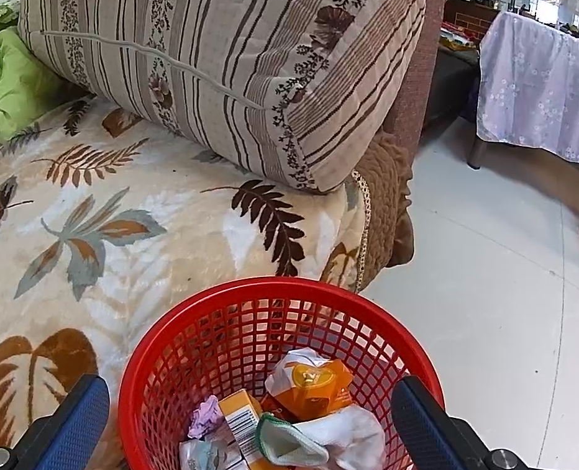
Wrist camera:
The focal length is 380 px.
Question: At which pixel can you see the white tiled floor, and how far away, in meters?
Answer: <535, 339>, 0.821m

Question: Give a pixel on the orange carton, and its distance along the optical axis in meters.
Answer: <267, 468>, 0.233m

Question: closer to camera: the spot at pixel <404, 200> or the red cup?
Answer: The camera can't see the red cup from here.

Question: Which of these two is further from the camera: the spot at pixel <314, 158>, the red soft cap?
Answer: I can't find the red soft cap in this picture.

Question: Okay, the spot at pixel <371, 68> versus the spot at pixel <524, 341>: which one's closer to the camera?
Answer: The spot at pixel <371, 68>

